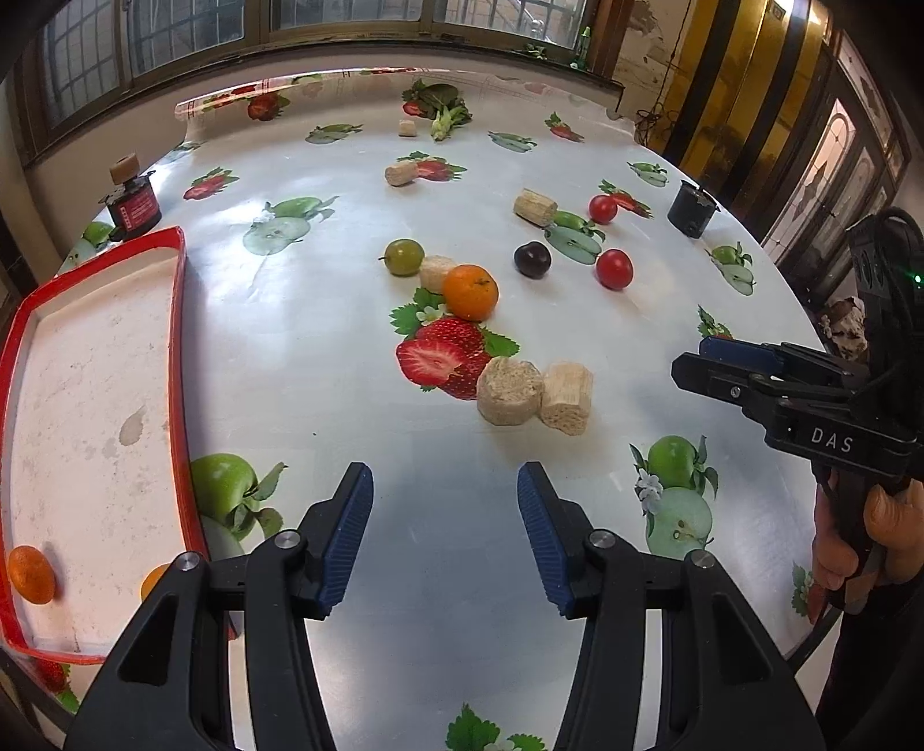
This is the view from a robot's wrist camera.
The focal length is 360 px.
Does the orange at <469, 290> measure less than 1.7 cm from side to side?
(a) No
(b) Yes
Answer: a
